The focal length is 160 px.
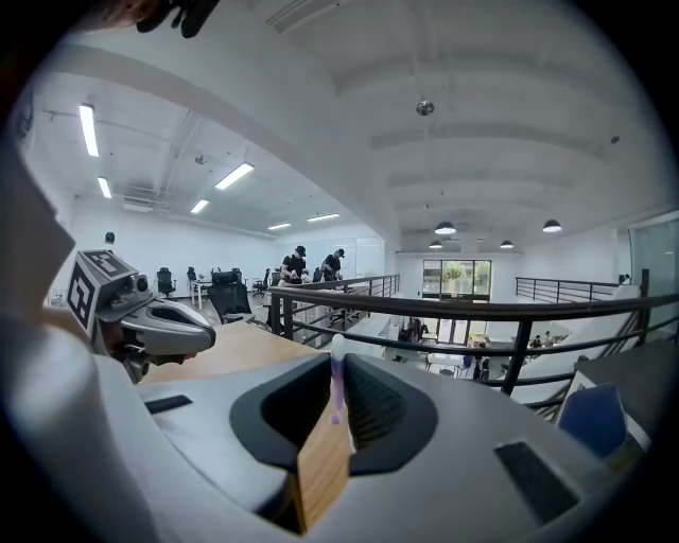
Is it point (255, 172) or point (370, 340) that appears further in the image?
point (255, 172)

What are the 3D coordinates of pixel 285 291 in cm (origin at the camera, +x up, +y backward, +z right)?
(-16.0, -121.3, -40.9)

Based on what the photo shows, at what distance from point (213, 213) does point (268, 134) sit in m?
6.40

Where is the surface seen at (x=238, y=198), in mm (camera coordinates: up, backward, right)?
(2742, -5247, -3817)

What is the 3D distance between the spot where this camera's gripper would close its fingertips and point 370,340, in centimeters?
93.8

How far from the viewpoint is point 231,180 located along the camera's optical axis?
2.64 metres

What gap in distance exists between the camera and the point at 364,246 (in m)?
6.03

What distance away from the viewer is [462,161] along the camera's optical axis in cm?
290.3

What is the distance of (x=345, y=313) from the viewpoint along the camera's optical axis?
246.6cm

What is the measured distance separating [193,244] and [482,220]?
1194.8cm

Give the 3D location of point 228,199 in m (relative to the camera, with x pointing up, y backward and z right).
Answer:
(2.738, -5.206, -4.237)

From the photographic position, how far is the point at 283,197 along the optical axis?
18.043 ft

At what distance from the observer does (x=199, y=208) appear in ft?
12.35

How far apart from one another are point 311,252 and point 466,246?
665.6cm

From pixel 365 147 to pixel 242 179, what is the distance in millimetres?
3667

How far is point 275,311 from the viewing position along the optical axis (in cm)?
129.9

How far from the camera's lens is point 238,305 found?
5.856 ft

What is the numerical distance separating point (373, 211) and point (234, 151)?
3.54m

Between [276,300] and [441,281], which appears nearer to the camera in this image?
[276,300]

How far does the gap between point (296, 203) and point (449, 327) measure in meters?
9.04

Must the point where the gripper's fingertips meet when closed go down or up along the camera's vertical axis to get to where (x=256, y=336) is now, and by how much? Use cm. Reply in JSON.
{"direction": "down", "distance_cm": 38.0}

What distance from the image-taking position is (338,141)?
1908 mm

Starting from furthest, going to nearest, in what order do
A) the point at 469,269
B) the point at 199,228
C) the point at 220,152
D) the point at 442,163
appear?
the point at 469,269 → the point at 199,228 → the point at 442,163 → the point at 220,152

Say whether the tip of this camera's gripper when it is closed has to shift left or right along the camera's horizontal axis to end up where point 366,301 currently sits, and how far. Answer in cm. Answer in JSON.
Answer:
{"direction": "right", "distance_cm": 17.3}

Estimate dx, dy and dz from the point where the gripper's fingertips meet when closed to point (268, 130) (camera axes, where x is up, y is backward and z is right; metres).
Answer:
(1.174, -0.878, -0.549)

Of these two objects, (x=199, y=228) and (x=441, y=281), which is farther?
(x=441, y=281)

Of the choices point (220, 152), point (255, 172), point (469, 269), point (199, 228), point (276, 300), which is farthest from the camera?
point (469, 269)
